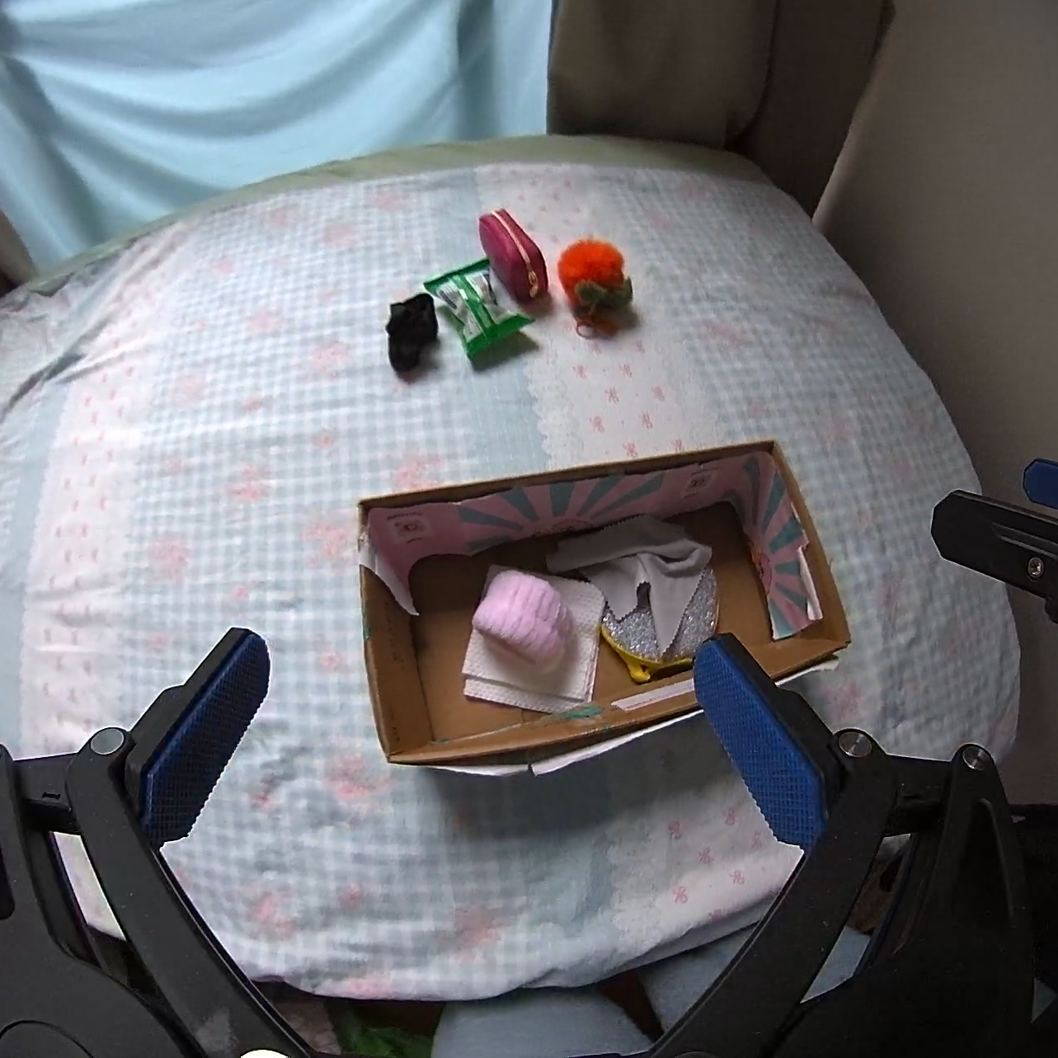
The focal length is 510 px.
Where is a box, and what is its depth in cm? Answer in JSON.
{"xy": [430, 546], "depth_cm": 39.8}
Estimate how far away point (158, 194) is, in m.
0.813
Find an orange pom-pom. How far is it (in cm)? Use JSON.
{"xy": [590, 259], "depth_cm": 47.9}
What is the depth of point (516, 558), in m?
0.413
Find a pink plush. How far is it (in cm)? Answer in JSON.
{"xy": [522, 613], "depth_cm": 34.1}
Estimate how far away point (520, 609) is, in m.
0.341
